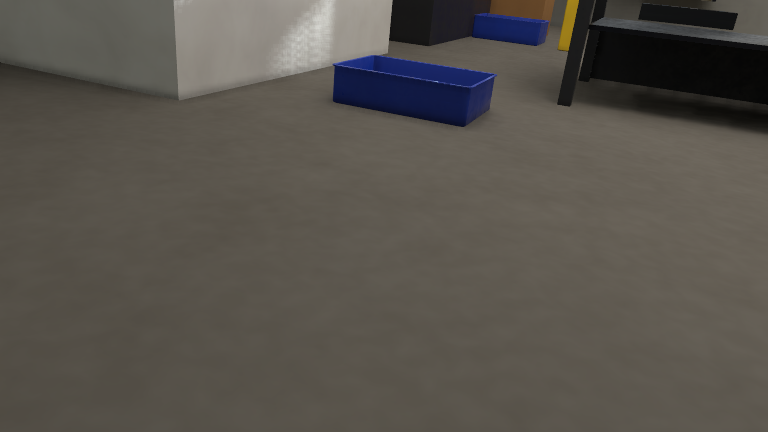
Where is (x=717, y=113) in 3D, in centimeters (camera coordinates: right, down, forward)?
(153.9, -47.3, 265.9)

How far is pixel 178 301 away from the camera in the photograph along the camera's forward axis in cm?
85.9

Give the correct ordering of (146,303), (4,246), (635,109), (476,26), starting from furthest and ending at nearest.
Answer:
(476,26), (635,109), (4,246), (146,303)

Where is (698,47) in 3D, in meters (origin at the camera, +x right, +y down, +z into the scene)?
(1.600, -0.857, 2.932)

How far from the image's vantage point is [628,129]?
2.188 meters

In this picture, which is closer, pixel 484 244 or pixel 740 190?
pixel 484 244

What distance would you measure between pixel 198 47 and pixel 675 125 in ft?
6.120

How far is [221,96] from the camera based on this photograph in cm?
208.2

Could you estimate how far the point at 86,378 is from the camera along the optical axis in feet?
2.270

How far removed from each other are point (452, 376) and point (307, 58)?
2.180m

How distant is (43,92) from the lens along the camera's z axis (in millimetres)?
1907

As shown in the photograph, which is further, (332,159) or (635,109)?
(635,109)

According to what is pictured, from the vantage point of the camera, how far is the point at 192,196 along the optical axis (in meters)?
1.225

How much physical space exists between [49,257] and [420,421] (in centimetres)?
66.9

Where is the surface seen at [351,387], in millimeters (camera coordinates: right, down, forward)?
(-41, 214, 720)

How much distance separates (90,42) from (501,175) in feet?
5.029

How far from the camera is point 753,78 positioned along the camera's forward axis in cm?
288.1

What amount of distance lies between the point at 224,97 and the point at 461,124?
85.2cm

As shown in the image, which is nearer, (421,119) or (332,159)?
(332,159)

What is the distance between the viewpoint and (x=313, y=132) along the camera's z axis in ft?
5.774

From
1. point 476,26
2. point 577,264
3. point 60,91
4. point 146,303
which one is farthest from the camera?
point 476,26

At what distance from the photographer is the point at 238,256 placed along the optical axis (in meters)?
1.002

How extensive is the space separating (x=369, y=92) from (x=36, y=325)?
1490mm
